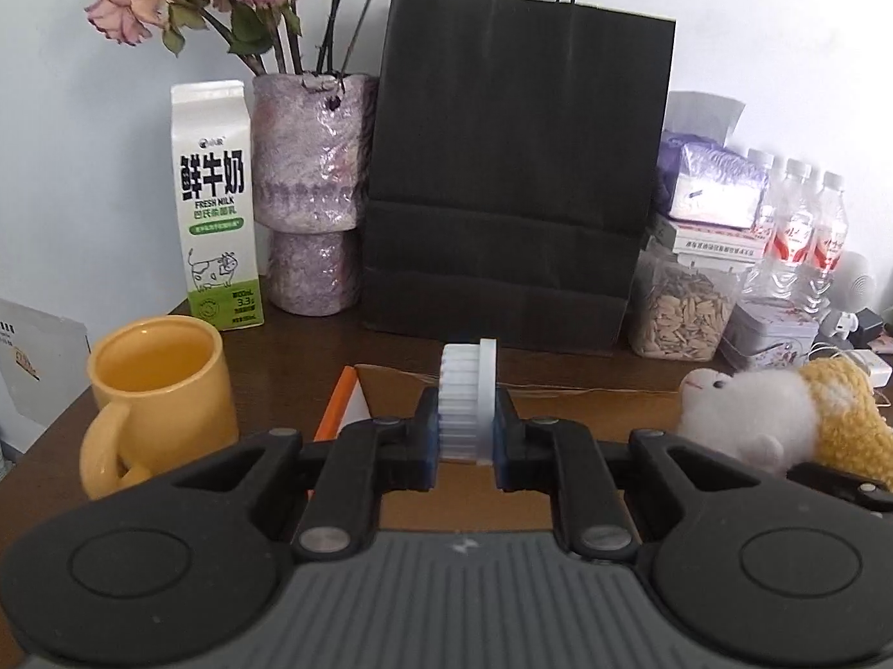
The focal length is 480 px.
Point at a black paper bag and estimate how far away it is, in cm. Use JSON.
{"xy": [514, 174], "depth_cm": 40.9}
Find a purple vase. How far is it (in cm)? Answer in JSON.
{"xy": [312, 200], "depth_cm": 41.2}
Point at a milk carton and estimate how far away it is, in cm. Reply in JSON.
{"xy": [216, 207], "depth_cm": 37.4}
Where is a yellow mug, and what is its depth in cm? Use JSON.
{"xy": [155, 399], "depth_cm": 21.7}
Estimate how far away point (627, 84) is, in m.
0.367
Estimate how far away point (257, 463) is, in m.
0.078
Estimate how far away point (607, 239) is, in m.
0.417
